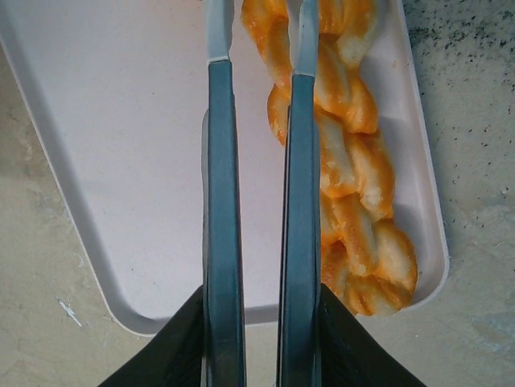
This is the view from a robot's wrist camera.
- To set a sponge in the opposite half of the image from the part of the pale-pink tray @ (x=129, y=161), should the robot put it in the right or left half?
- right
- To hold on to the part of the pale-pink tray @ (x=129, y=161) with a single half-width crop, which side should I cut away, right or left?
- right
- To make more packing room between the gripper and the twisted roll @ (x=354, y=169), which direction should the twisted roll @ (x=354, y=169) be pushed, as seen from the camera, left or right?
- right
